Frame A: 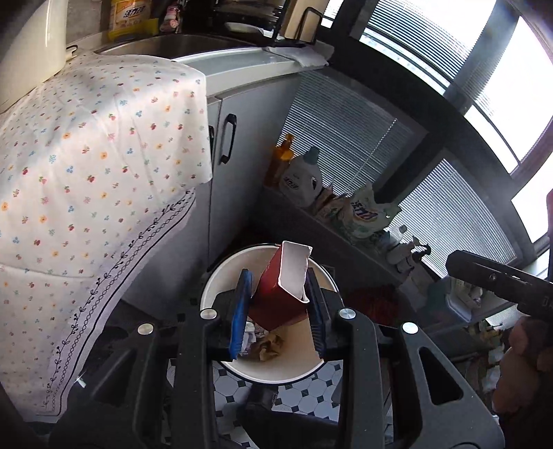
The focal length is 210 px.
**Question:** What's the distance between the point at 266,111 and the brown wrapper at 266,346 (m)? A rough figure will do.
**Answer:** ~0.56 metres

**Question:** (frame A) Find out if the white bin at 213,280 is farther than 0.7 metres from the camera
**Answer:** No

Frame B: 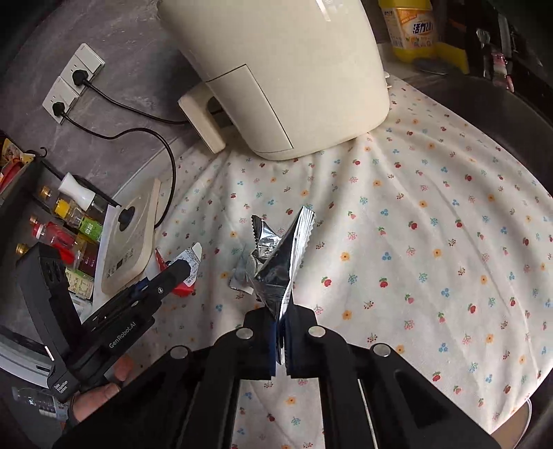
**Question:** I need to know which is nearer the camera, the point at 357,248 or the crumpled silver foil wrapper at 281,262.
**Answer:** The crumpled silver foil wrapper at 281,262

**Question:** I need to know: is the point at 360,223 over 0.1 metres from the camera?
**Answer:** Yes

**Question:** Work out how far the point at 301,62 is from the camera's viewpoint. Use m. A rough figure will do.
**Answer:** ~0.14 metres

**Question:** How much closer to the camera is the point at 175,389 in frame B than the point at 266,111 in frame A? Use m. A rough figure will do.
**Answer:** 0.41 metres

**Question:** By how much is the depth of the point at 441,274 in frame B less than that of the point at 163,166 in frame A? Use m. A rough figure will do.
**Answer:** 0.12 metres

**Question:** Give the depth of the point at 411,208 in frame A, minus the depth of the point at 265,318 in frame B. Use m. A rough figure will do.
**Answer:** 0.64 metres

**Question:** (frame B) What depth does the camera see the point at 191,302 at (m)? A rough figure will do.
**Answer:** ~0.22 metres

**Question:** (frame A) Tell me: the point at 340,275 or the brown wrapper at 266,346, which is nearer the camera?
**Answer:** The brown wrapper at 266,346

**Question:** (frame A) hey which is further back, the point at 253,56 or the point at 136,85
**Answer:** The point at 253,56

